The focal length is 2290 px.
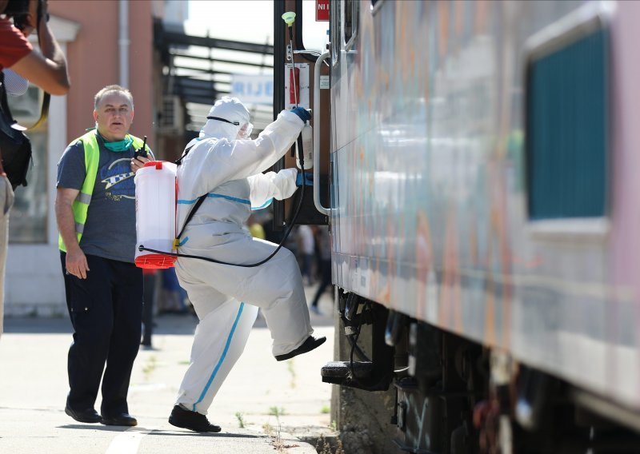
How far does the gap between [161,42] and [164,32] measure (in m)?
0.16

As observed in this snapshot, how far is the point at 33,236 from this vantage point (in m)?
30.3

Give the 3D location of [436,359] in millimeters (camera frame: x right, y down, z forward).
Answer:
(385, 438, 7586)

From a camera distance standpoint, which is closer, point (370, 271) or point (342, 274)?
point (370, 271)

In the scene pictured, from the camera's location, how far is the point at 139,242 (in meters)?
11.6

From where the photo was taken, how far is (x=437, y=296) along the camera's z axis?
5.93 metres

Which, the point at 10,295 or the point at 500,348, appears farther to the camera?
the point at 10,295

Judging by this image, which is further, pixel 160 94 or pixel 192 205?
pixel 160 94

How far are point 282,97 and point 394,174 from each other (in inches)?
216

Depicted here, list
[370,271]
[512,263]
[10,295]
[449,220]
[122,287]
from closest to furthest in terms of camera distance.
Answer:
[512,263], [449,220], [370,271], [122,287], [10,295]

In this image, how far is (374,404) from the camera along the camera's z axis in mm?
13133

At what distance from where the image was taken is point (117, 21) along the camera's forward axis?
2983 cm

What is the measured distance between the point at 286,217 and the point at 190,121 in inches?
1473

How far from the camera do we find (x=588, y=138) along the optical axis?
3816 millimetres

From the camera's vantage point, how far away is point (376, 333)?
10664 mm

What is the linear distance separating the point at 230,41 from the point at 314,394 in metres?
14.6

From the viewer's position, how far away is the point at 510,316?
4551 mm

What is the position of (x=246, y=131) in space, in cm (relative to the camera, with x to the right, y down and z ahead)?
(-40, -52, 1241)

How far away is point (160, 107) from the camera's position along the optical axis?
36750 millimetres

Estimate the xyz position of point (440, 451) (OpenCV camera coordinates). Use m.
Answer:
(0.43, 0.81, 8.25)

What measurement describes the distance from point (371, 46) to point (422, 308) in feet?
7.74

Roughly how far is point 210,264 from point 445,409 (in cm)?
366

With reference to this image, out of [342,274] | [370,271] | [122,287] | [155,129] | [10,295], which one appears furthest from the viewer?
[155,129]
